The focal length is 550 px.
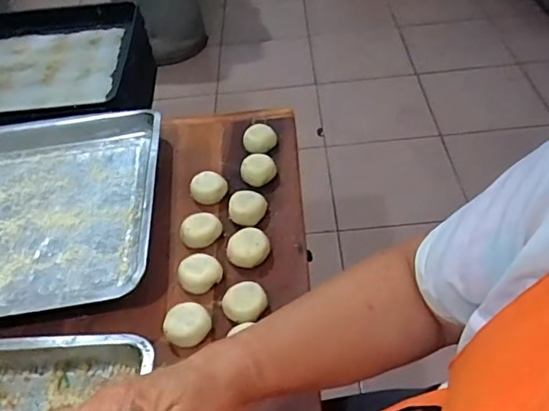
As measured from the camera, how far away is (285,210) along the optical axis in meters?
0.766

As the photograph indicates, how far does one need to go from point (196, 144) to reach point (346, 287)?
21.98 inches

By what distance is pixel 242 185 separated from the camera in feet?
2.704

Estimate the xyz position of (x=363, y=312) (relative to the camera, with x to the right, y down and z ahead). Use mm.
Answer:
(67, 81, 411)

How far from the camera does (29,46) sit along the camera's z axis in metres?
1.285

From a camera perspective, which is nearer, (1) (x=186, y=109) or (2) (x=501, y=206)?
(2) (x=501, y=206)

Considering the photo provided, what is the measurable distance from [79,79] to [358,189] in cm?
86.1

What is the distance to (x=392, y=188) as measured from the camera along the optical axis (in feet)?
5.456

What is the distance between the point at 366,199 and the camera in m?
1.644

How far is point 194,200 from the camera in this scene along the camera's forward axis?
79.9cm

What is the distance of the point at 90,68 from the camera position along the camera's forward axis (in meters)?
1.199

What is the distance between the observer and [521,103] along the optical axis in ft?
5.794

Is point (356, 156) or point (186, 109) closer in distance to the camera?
point (356, 156)

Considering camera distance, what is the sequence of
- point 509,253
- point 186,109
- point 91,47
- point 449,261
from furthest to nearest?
point 186,109 → point 91,47 → point 449,261 → point 509,253

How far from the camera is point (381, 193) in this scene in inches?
65.30

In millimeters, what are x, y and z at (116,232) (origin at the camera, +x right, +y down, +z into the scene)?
(-221, 38, 771)

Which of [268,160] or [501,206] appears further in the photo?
[268,160]

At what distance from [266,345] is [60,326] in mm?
391

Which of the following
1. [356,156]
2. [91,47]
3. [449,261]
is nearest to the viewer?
[449,261]

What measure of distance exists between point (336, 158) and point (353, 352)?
1410 millimetres

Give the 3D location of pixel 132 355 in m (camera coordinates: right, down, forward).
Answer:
(-0.158, 0.167, 0.613)

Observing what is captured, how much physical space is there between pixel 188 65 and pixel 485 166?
53.50 inches

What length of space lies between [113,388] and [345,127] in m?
1.651
